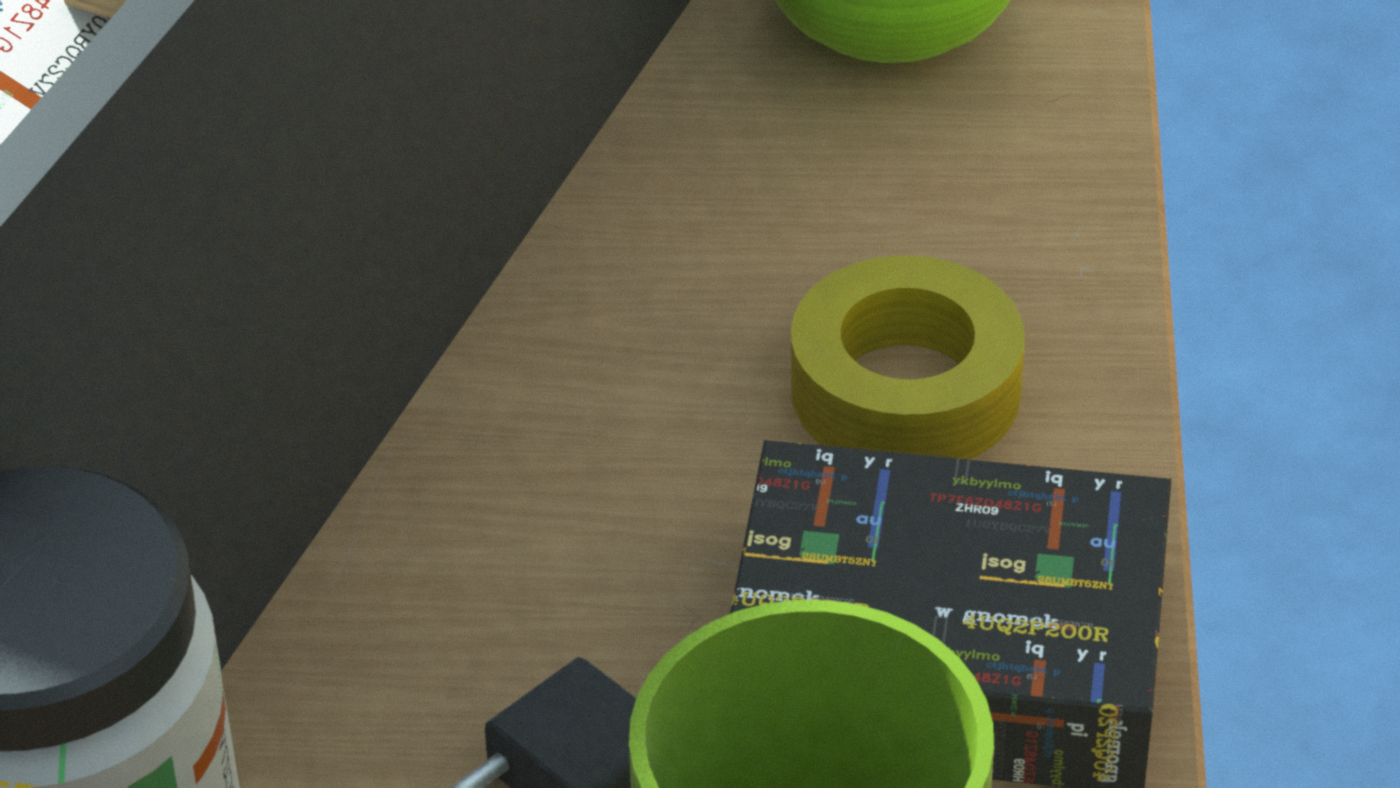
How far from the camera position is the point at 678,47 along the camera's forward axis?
0.974 m

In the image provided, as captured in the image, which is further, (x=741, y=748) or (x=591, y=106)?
(x=591, y=106)

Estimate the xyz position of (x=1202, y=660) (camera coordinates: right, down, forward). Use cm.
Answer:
(26.9, 14.3, 195.0)

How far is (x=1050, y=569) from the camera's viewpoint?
79.5 centimetres

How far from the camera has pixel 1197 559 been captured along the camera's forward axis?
2.004 meters

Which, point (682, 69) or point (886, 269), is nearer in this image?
point (886, 269)

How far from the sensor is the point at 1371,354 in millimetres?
2120

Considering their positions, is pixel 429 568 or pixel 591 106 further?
pixel 591 106

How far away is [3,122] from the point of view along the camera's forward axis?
801 millimetres

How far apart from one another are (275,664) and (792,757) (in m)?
0.138

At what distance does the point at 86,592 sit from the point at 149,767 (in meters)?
0.034

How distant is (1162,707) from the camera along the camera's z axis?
2.636ft

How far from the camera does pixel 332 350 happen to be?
0.825 m

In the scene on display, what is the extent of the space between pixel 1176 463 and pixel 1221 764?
1.066 meters

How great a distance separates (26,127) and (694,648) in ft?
0.530

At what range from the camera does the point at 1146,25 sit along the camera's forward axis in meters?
0.978

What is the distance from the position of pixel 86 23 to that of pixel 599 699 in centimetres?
19.5

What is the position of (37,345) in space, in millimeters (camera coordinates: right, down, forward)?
(-126, -9, 693)

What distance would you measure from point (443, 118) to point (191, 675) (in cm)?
22.3

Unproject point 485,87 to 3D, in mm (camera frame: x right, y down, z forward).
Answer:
(-51, -73, 868)

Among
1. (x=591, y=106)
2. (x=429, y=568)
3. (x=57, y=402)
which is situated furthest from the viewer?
(x=591, y=106)

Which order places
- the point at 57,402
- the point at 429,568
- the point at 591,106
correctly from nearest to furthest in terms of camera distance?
the point at 57,402 < the point at 429,568 < the point at 591,106

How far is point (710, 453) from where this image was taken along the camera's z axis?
2.831ft
